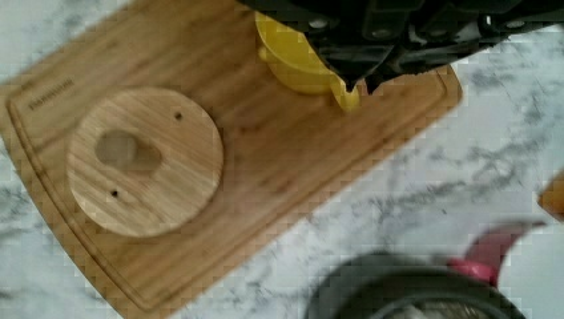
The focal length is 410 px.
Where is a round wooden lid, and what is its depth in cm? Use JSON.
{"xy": [145, 157], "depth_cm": 34.3}
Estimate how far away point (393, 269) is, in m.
0.30
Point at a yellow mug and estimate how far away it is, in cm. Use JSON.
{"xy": [298, 69], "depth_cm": 34.6}
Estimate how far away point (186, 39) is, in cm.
42.9
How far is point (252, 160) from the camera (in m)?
0.41
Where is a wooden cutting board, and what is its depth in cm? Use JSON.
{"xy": [170, 44], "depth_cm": 42.8}
